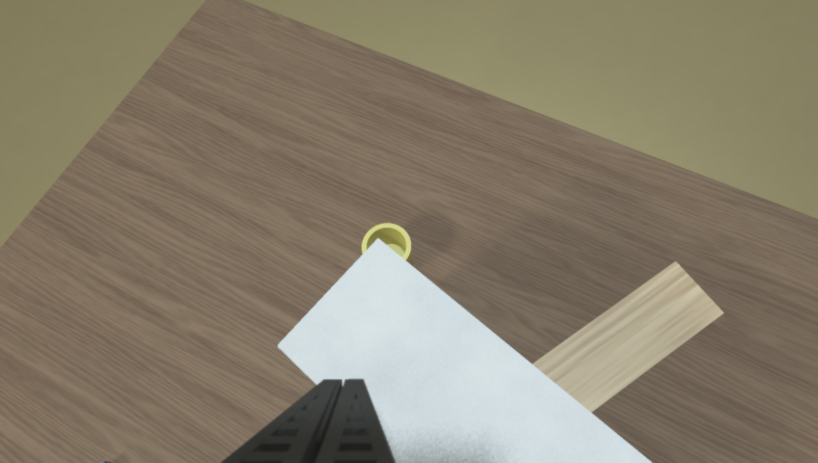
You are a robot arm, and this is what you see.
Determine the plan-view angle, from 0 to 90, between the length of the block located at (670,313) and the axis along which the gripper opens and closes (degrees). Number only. 33
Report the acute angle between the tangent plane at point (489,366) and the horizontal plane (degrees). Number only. 0
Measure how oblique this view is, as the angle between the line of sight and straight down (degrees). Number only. 22
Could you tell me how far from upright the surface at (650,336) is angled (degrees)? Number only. 90
